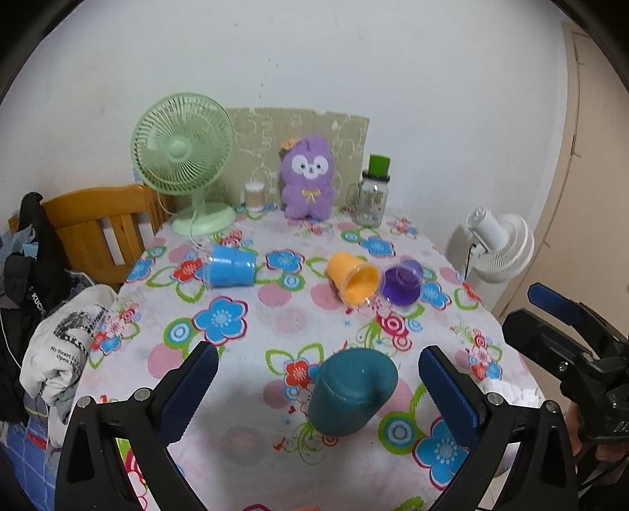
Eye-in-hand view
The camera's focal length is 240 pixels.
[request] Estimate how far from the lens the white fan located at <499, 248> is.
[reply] The z-distance from the camera to the white fan located at <499, 248> is 66.8 cm.
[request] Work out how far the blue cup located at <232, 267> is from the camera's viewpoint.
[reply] The estimated depth of the blue cup located at <232, 267> from the camera is 35.6 cm.
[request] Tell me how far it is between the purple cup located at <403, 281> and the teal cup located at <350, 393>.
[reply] The Euclidean distance from the purple cup located at <403, 281> to the teal cup located at <350, 393> measures 27.5 cm.
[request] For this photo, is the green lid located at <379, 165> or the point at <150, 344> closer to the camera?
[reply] Comparing the green lid located at <379, 165> with the point at <150, 344>, the nearer to the camera is the point at <150, 344>.
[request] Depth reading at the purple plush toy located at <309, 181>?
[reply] Judging by eye, the purple plush toy located at <309, 181> is 56.4 cm from the camera.
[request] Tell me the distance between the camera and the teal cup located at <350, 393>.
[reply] The teal cup located at <350, 393> is at a depth of 15.6 cm.
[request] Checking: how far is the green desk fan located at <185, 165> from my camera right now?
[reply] The picture puts the green desk fan located at <185, 165> at a depth of 38.2 cm.
